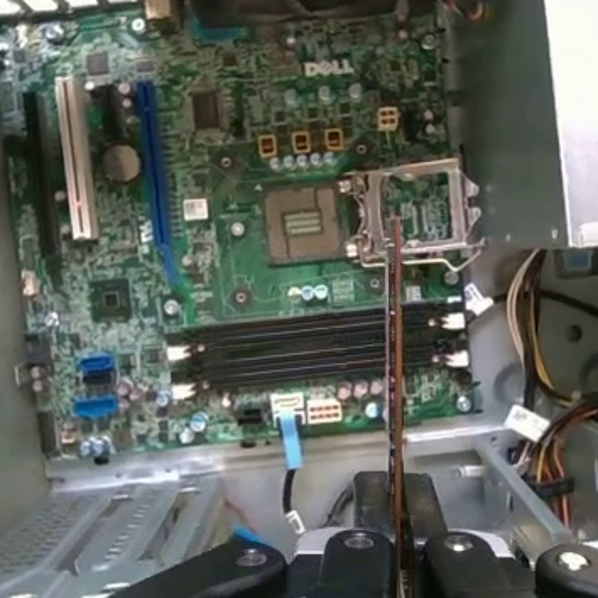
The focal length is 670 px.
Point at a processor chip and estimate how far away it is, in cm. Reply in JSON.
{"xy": [299, 213], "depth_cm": 36.9}
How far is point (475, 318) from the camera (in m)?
0.385
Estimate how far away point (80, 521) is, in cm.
32.9
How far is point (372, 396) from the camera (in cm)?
37.3
